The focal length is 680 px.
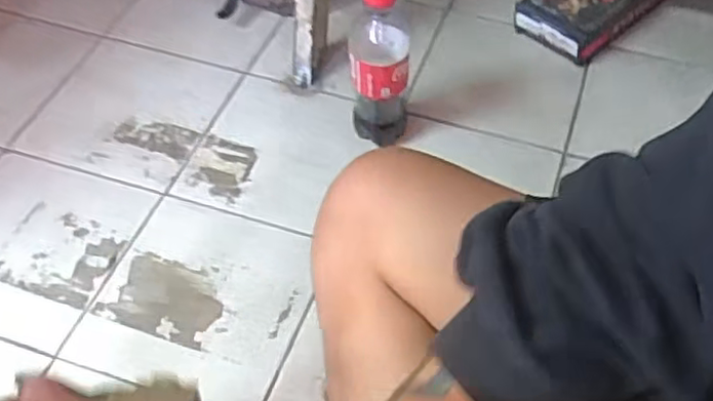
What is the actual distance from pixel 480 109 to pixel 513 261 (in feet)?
1.505

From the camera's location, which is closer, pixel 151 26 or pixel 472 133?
pixel 472 133

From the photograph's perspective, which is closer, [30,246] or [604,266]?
[604,266]

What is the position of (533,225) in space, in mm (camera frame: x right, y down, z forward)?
(97, 14, 364)

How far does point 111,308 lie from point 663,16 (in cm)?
74.5

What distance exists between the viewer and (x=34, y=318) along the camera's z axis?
65.3 centimetres

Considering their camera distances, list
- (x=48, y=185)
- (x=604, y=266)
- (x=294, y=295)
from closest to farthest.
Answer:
(x=604, y=266) → (x=294, y=295) → (x=48, y=185)

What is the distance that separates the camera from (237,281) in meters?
0.672

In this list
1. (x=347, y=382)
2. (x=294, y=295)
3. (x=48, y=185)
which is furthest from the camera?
(x=48, y=185)

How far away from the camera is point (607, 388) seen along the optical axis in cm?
34.9

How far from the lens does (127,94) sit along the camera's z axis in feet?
2.637

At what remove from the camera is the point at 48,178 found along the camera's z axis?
74.4 cm

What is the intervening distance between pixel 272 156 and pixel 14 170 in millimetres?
265

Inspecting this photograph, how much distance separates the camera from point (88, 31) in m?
0.859

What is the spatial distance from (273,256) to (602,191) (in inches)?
15.88

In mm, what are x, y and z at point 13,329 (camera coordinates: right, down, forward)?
(-312, 120, 646)

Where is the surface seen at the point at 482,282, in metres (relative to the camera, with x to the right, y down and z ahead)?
(0.068, 0.044, 0.356)

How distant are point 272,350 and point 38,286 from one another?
0.767 ft

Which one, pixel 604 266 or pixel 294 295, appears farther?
pixel 294 295

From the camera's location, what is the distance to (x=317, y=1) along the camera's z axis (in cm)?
76.3

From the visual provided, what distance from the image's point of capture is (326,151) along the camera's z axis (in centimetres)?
76.5

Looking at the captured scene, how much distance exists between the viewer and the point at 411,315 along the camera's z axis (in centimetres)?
46.0

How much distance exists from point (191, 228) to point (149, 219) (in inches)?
1.72
